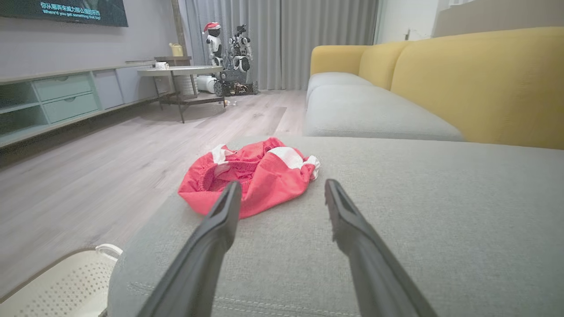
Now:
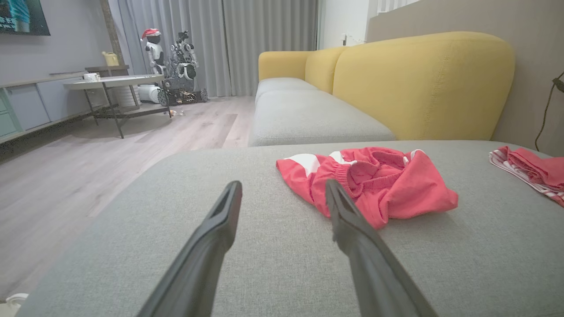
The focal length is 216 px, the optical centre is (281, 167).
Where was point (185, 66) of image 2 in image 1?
[240, 59]
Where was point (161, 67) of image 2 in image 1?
[218, 59]
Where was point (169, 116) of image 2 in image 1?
[224, 105]
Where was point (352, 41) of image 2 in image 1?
[416, 36]
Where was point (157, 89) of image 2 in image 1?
[214, 80]
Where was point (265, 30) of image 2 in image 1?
[320, 23]
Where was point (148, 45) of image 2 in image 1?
[208, 37]
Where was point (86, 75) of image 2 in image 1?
[157, 64]
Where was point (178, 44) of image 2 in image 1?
[236, 37]
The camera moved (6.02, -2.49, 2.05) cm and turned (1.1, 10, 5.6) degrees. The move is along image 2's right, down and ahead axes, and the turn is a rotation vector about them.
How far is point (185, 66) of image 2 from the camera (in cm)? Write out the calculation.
In image 1: (240, 59)
Lens distortion: small
Corrected for the turn = (240, 59) rotated by (-1.1, -10, -5.6) degrees = (189, 65)
Shift in x = 189 - 185 = 4 px, too small to triangulate
Depth ≈ 311.3 cm
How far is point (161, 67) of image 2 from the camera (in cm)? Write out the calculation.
In image 1: (218, 59)
Lens distortion: small
Corrected for the turn = (218, 59) rotated by (-1.1, -10, -5.6) degrees = (164, 65)
Shift in x = 164 - 161 = 3 px, too small to triangulate
Depth ≈ 316.6 cm
